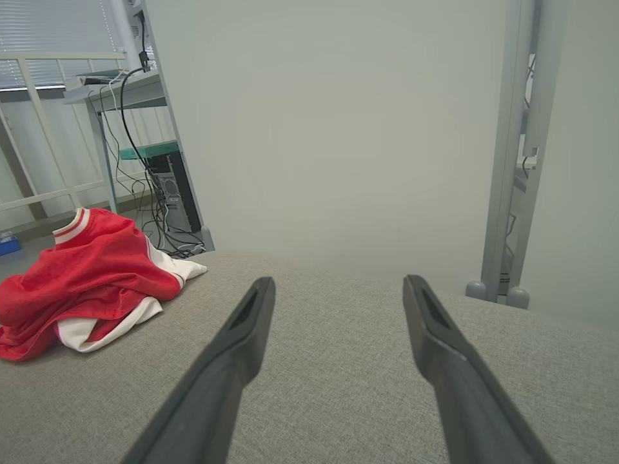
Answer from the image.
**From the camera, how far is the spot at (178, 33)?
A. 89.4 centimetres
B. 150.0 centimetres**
A

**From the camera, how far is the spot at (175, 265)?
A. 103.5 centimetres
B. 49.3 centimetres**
B

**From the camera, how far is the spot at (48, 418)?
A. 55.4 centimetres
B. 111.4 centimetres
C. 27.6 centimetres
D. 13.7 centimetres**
C

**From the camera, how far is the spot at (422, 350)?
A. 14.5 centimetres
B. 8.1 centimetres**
B

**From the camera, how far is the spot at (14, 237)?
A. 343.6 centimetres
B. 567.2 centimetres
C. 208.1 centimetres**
C

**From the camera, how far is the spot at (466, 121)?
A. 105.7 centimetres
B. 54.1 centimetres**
B

